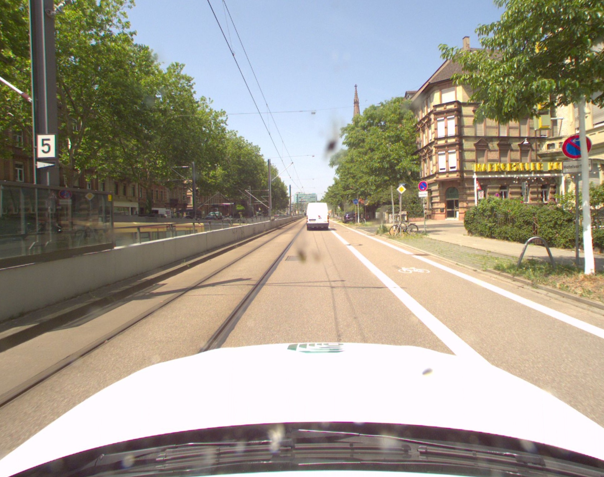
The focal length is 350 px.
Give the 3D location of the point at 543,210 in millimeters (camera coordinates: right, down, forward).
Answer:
(8741, -1014, 12228)

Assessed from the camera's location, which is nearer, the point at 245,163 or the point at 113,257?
the point at 113,257

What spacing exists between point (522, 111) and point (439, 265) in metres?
4.67

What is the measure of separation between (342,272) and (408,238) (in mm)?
10926

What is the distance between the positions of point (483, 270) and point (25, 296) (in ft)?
30.7

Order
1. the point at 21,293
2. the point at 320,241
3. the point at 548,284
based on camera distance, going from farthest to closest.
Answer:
the point at 320,241 > the point at 548,284 > the point at 21,293

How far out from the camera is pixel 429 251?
43.6 ft

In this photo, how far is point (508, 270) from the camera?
787 cm

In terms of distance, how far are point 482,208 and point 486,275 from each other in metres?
10.2

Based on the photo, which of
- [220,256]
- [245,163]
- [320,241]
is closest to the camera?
[220,256]

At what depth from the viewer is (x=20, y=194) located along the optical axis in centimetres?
3267

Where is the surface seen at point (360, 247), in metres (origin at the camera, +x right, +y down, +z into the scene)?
(2.63, 0.36, 15.56)

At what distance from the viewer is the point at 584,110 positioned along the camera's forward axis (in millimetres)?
6287

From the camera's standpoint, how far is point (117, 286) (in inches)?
282

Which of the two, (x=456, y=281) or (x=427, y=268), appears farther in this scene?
(x=427, y=268)

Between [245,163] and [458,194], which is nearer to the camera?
[458,194]

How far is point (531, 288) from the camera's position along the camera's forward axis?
6.66 metres

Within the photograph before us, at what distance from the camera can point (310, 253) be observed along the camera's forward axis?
1347 centimetres

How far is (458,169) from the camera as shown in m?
36.1

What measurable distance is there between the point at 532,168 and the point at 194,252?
1778cm

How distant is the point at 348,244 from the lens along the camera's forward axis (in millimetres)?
17099

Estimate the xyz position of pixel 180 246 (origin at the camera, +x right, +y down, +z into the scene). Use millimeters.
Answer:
(-3841, 233, 11042)

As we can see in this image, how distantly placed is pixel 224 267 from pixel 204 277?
1.89 metres
